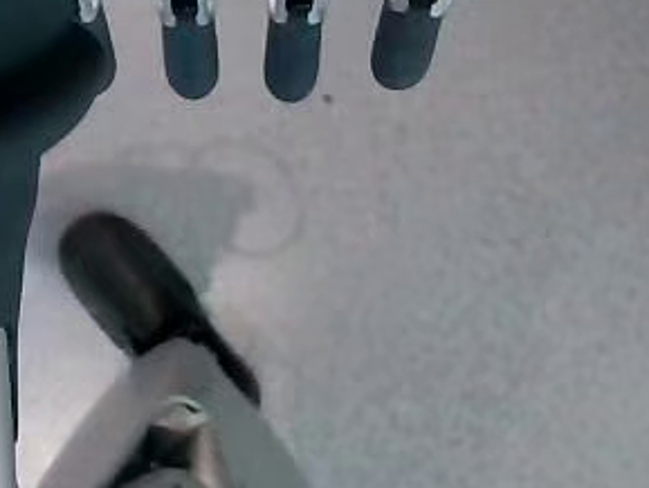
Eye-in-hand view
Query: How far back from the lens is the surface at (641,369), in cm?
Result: 60.1cm
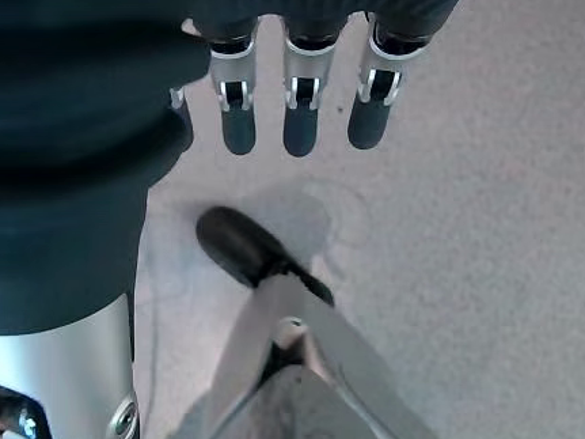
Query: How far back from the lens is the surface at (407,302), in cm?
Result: 53.3cm
